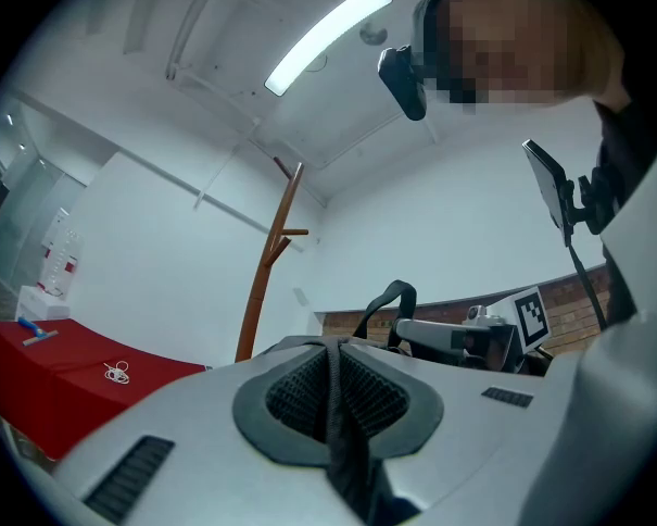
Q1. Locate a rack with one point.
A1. column 262, row 276

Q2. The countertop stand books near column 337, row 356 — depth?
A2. I don't see any countertop stand books in this image.

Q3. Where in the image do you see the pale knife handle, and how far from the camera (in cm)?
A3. I don't see the pale knife handle anywhere in the frame.

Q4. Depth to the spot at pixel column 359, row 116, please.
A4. approx. 148 cm

